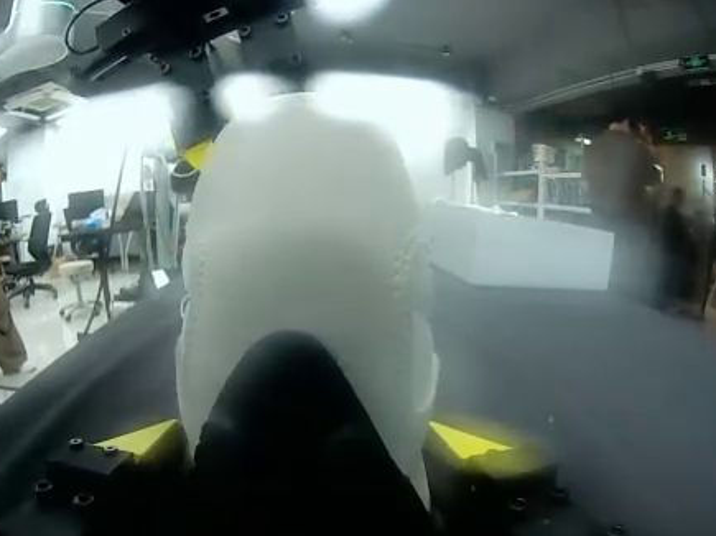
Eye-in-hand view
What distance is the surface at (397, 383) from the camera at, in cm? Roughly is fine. About 8 cm
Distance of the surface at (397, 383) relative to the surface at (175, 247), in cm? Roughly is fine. About 227 cm
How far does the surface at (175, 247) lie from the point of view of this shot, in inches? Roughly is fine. About 79 in
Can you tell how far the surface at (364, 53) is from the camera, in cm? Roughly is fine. About 428 cm
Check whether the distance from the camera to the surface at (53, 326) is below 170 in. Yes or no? Yes
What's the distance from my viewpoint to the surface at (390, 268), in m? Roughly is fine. About 0.08 m
